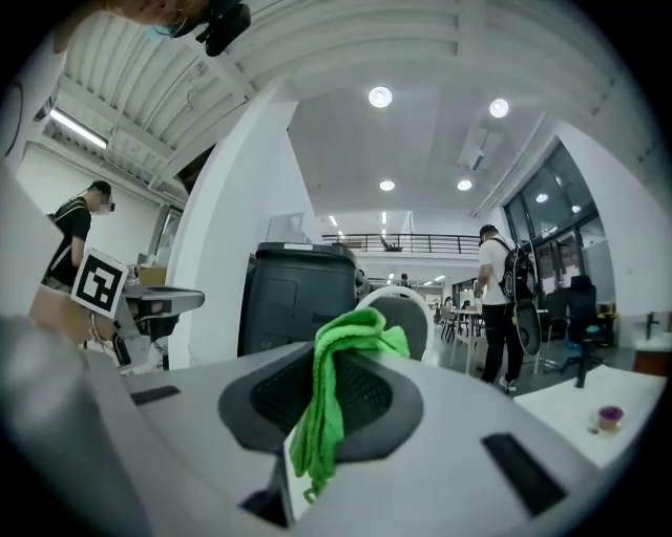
1. how much farther is the point at column 239, row 308 compared to the cloth seen at column 334, row 404
about 21.4 inches
2. Given the point at column 270, row 281 and the point at column 379, row 226, return the one closer to the camera.
the point at column 270, row 281
3. What's the camera depth reading for the point at column 209, row 280?
about 19.6 inches
4. Depth-wise, the point at column 219, row 190 or the point at column 415, row 164: which comes first?
the point at column 219, row 190
5. Quick one: depth of the point at column 366, row 140?
about 133.6 inches
6. I'd like to know the distance between the point at column 366, row 140 and the point at column 219, row 190.
about 172.7 inches
